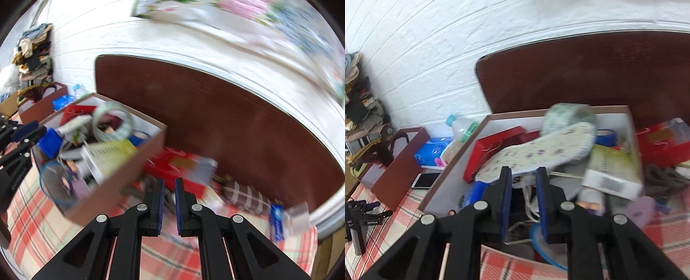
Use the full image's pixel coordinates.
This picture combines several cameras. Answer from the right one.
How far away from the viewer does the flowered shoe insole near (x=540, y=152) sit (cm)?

18.3cm

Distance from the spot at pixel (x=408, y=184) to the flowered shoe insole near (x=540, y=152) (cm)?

44.0cm

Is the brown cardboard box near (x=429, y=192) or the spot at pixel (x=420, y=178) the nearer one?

the brown cardboard box near (x=429, y=192)

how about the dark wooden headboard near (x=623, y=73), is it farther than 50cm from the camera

nope

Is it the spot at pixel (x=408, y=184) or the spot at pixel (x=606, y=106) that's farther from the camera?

the spot at pixel (x=408, y=184)

